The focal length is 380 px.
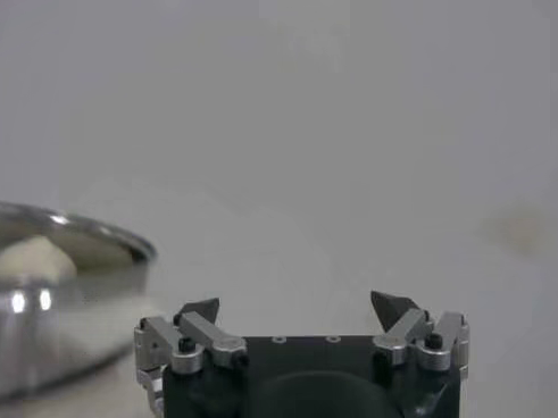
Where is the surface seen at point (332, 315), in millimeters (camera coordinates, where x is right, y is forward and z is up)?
(84, 586, -167)

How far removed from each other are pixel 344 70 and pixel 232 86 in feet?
0.616

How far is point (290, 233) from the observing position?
60.6cm

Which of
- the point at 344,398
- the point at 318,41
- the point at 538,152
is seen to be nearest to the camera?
the point at 344,398

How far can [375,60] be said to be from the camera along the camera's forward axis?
58.7 centimetres

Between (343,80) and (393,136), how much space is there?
0.121 m

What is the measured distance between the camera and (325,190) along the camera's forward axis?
596mm

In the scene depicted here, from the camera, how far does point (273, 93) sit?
0.622 m

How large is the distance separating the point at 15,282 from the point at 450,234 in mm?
528

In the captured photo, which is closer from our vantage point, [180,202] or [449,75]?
[449,75]

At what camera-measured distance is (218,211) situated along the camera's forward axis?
636mm

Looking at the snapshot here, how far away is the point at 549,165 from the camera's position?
20.56 inches

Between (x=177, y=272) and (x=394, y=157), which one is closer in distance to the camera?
(x=394, y=157)

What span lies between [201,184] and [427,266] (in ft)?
1.269

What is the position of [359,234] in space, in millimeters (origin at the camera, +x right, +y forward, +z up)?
(125, 581, -40)

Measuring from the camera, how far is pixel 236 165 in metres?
0.632

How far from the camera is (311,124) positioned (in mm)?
607

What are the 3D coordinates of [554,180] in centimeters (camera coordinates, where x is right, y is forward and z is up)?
(38.7, 52.1, 4.1)

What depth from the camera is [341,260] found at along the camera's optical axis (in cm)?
58.6

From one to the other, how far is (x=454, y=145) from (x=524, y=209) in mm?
133

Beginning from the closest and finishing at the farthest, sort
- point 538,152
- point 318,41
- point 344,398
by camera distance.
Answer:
point 344,398 → point 538,152 → point 318,41

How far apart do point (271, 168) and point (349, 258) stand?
0.192 metres

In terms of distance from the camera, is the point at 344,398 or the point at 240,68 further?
the point at 240,68
